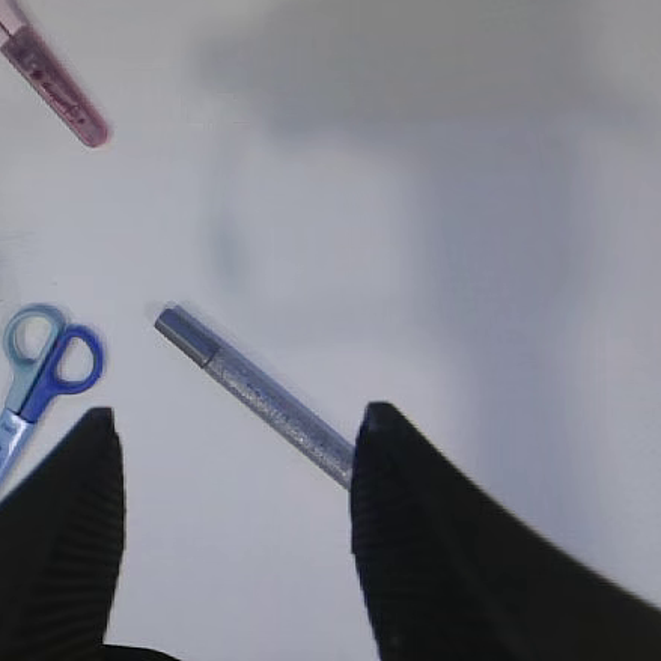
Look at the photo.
### Which direction, as seen by the camera, would carry the silver pen located at (265,398) toward the blue scissors located at (38,383) rather than away from it: right or left?
[1] right [2] left
2

### If the gripper drifted off the blue scissors located at (38,383) and ended up over the silver pen located at (265,398), which way did it drift, left or right?
[1] left [2] right
2

